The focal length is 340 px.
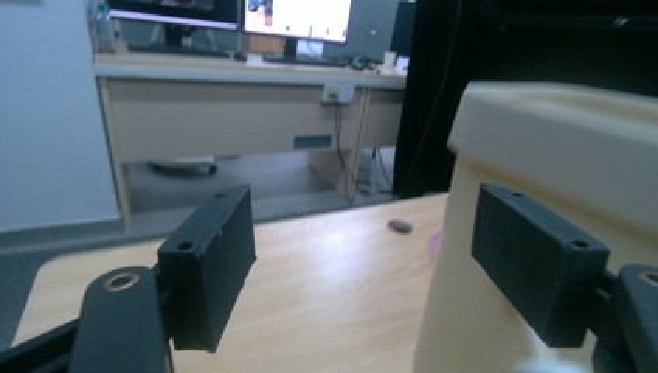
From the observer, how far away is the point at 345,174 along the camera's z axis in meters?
1.900

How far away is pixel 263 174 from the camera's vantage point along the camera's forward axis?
6.890ft

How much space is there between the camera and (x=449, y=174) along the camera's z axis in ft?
5.657

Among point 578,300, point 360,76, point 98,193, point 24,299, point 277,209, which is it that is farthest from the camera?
point 277,209

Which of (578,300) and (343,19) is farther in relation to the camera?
(343,19)

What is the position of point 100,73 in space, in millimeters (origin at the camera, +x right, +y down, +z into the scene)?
(-813, -399, 1184)

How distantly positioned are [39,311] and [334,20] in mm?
1788

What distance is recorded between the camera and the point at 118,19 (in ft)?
4.844

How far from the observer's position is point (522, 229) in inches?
3.12

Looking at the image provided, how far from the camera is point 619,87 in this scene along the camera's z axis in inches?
40.16

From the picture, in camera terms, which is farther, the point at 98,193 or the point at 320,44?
the point at 320,44

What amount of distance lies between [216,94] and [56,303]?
1153mm

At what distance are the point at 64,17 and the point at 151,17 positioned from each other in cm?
47.8

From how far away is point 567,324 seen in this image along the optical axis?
70mm

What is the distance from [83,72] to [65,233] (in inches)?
25.71

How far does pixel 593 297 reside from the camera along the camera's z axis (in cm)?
6.7

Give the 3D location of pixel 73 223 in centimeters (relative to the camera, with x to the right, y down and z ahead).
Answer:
(-103.7, 14.7, 135.3)

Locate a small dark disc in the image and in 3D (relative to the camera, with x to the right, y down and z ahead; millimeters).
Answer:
(401, 227), at (135, 77, 636)
